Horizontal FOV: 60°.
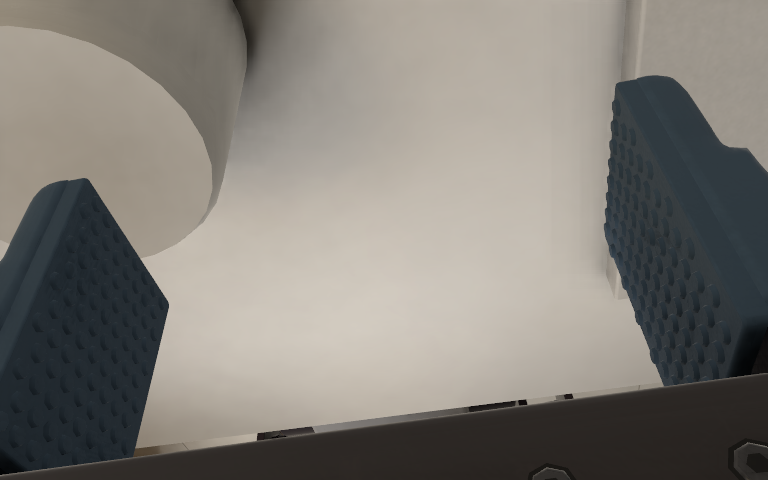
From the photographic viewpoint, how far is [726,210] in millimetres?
87

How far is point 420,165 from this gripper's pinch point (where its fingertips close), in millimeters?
223

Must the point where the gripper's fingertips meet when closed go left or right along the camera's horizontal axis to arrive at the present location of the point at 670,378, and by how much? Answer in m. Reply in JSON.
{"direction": "right", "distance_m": 0.050}

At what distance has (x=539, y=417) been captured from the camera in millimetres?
65

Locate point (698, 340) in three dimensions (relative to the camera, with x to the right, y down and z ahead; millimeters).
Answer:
(43, 14, 91)

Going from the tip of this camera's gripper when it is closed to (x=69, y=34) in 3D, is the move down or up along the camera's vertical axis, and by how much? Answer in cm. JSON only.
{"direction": "up", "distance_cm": 5.5}

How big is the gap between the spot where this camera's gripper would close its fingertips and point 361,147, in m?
0.21

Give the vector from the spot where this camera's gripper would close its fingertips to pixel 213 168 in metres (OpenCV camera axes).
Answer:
(-0.057, -0.019, 0.108)

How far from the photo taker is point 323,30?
294 mm

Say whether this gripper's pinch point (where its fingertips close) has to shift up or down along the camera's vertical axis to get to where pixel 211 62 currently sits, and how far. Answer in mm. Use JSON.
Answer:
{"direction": "up", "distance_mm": 59}

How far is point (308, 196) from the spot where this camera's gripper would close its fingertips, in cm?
23.6

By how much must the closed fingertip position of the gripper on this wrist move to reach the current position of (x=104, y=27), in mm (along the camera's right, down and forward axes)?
(-82, -59, 74)

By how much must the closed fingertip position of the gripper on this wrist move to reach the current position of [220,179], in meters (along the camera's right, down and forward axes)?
(-0.056, -0.016, 0.117)

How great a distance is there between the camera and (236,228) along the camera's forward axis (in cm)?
37.9

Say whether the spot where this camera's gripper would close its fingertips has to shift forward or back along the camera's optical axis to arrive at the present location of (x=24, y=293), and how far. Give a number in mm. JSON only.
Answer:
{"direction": "back", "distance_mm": 28}

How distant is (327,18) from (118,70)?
0.11 m

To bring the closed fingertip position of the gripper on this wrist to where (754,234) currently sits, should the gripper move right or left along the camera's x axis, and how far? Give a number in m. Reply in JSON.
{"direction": "right", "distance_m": 0.051}

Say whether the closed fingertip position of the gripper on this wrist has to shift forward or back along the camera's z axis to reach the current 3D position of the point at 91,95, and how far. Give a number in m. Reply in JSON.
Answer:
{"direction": "forward", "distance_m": 0.084}

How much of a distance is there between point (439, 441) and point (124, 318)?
8.3 centimetres

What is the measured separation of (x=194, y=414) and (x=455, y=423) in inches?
19.52
